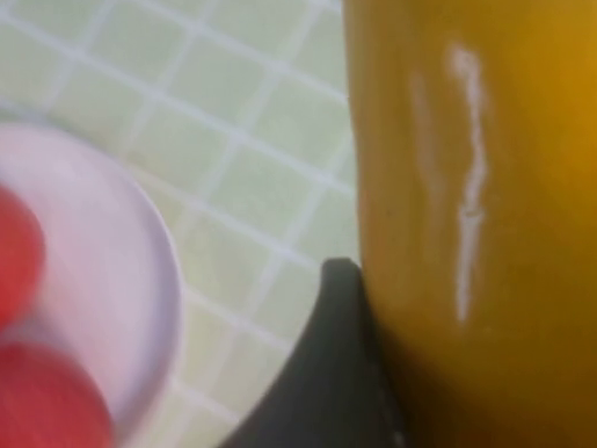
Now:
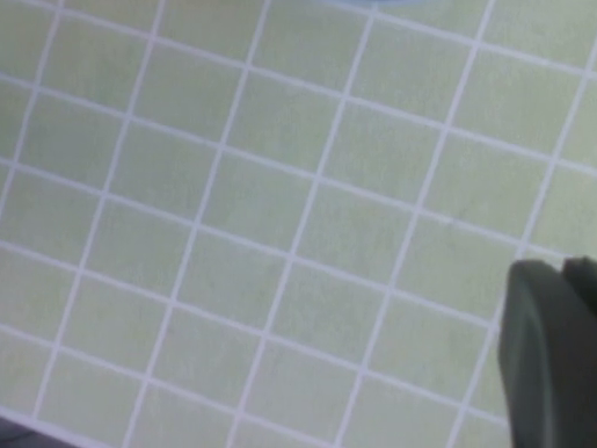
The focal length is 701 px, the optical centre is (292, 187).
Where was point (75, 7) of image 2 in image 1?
out of view
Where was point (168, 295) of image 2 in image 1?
out of view
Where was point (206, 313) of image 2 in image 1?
out of view
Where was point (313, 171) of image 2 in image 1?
out of view
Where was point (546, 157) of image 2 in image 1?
out of view
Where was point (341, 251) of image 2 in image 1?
out of view
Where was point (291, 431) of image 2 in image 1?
out of view
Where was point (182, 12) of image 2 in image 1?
out of view
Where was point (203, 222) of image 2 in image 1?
out of view
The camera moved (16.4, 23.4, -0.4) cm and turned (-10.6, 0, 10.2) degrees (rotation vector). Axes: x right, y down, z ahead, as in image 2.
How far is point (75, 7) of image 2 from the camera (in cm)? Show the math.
Match in image 1: out of view, so can't triangulate
Depth by eye ~ 35.7 cm
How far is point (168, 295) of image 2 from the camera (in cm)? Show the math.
Match in image 1: out of view, so can't triangulate
Depth by eye ~ 35.3 cm
